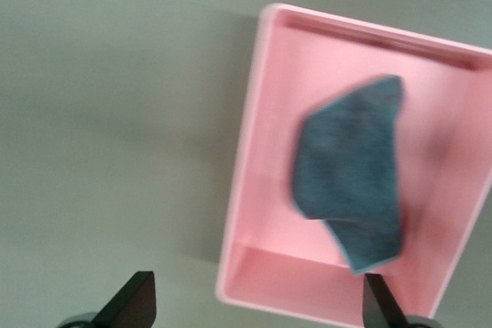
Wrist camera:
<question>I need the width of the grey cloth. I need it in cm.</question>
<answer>12.6cm</answer>
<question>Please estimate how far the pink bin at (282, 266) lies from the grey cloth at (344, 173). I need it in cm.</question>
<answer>15.4cm</answer>
